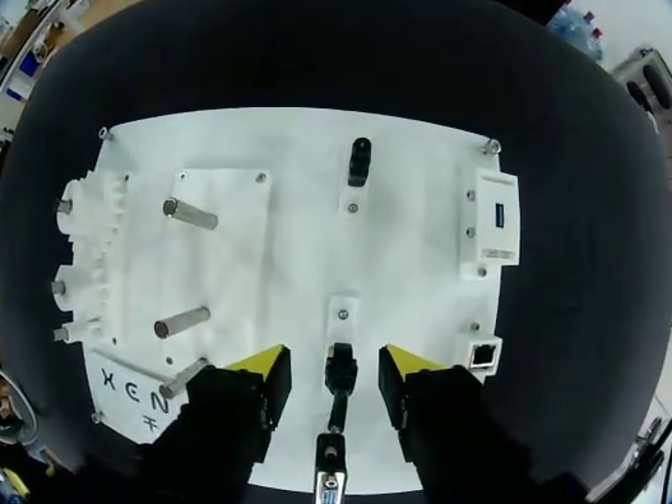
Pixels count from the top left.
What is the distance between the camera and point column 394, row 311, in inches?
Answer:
5.5
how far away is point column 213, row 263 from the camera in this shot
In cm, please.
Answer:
13.6
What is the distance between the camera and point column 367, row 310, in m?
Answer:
0.138
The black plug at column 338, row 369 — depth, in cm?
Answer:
10.6
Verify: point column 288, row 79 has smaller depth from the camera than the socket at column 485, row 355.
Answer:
No
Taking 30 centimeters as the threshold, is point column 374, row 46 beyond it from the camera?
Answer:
No
